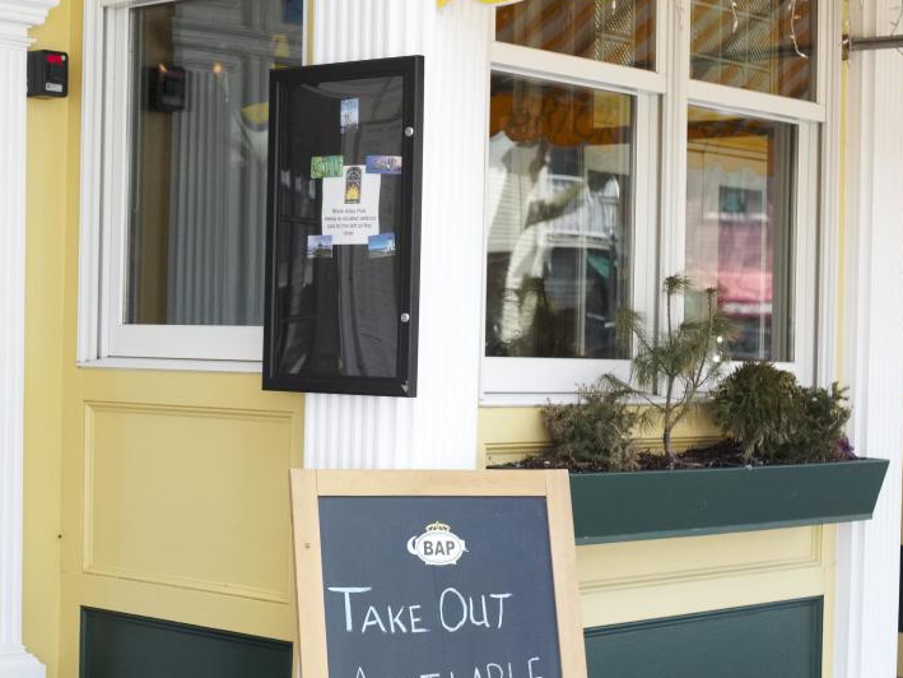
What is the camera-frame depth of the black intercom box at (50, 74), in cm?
529.7
